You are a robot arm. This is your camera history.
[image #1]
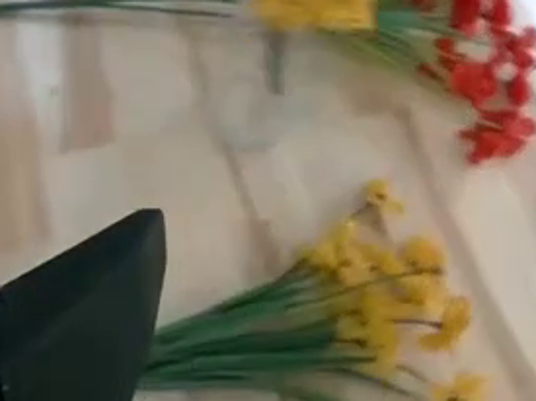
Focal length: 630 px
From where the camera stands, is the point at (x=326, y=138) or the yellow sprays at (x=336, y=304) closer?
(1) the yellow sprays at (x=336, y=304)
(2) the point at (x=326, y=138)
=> (1)
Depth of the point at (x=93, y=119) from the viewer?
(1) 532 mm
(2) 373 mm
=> (2)
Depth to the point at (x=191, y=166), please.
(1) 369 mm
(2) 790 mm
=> (1)
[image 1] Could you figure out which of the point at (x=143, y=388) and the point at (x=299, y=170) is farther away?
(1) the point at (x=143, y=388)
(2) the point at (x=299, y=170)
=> (2)
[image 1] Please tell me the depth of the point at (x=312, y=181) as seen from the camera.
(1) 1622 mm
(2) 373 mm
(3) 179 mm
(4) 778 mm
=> (2)
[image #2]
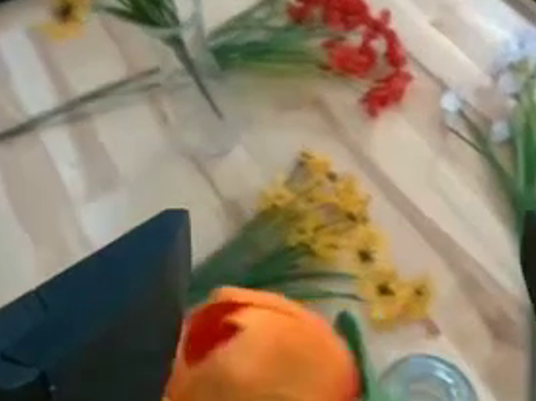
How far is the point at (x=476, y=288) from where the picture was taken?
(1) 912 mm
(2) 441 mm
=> (2)
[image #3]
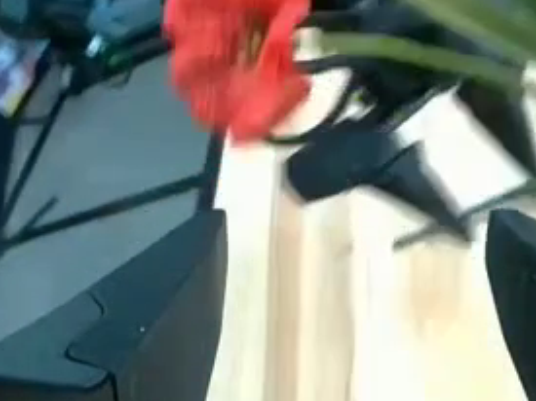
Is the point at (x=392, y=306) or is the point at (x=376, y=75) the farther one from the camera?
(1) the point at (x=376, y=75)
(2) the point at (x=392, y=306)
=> (2)
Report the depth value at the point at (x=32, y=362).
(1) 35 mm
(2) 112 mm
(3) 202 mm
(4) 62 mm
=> (4)
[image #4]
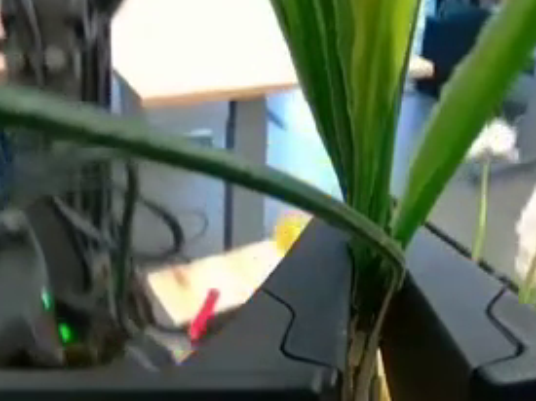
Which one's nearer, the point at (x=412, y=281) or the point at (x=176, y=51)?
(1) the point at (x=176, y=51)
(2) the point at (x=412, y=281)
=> (2)
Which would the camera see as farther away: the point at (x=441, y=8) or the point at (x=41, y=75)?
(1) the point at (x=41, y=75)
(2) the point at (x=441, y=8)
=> (2)
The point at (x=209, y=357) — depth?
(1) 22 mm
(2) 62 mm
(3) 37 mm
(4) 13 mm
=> (2)
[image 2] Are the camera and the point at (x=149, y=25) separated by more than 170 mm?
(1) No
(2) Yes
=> (2)
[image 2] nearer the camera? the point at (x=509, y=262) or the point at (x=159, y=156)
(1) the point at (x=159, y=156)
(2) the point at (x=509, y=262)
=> (2)
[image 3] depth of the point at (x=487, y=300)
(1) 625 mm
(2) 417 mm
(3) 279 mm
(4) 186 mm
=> (2)
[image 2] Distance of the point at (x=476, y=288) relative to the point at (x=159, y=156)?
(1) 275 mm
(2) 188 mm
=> (1)
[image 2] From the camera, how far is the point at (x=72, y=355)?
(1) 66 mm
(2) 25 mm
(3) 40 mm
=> (1)
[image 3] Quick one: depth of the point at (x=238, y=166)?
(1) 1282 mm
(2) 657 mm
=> (2)
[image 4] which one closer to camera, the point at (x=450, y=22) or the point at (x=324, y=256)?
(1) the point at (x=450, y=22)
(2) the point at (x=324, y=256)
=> (2)
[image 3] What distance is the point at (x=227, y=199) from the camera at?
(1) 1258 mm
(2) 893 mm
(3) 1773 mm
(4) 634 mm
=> (4)
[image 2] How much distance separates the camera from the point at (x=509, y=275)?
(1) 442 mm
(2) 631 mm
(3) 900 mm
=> (1)
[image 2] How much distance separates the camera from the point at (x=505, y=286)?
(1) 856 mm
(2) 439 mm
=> (2)
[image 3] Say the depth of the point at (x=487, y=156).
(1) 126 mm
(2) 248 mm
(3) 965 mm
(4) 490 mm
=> (4)
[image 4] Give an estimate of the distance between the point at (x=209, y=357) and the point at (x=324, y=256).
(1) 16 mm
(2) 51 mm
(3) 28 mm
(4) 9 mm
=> (3)
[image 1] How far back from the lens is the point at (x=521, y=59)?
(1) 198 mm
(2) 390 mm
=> (2)
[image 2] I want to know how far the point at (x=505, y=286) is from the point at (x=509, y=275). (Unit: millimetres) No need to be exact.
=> 9 mm
